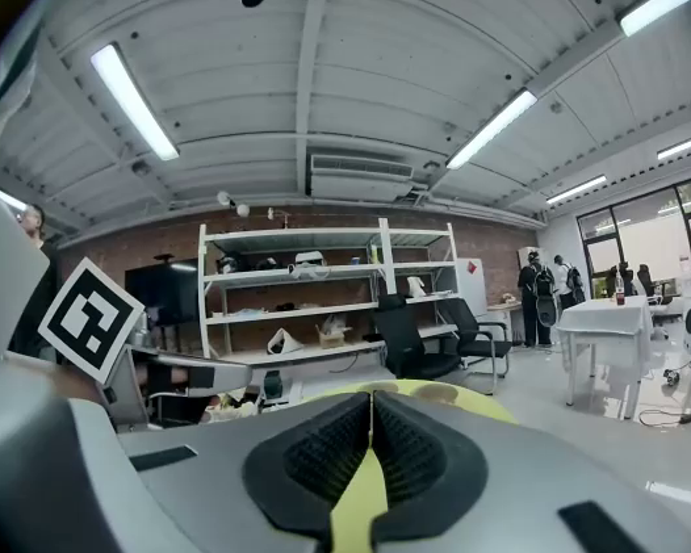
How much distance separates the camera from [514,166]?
2.343 meters

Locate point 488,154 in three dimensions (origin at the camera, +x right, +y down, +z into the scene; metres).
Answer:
(1.969, -1.824, 2.213)

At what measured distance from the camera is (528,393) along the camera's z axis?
47.01 inches

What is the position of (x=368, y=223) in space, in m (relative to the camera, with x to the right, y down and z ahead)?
(0.340, -0.805, 2.991)

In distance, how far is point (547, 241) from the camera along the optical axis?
144.82 inches

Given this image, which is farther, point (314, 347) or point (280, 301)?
point (280, 301)

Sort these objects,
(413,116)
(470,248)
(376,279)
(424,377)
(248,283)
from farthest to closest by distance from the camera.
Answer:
(470,248) → (376,279) → (248,283) → (413,116) → (424,377)

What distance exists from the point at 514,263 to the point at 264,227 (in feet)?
16.347

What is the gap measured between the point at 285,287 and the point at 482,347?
2.433 metres

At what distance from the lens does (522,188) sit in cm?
270.8

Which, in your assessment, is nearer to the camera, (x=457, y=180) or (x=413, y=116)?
(x=413, y=116)

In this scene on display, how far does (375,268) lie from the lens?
218.9cm

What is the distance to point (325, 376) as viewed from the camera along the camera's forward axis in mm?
2374

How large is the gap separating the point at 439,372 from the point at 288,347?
4.773ft

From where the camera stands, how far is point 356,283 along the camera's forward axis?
2.785 m

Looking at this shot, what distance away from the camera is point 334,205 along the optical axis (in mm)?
2941

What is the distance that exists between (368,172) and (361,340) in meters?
2.038

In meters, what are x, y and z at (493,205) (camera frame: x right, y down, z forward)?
(3.171, -1.640, 3.570)

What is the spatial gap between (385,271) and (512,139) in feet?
8.270

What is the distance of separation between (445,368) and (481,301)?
1642 millimetres

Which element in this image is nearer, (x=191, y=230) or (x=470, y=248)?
(x=191, y=230)

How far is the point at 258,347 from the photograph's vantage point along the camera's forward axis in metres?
2.396

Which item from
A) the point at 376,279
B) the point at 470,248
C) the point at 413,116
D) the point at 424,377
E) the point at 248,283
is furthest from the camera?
the point at 470,248
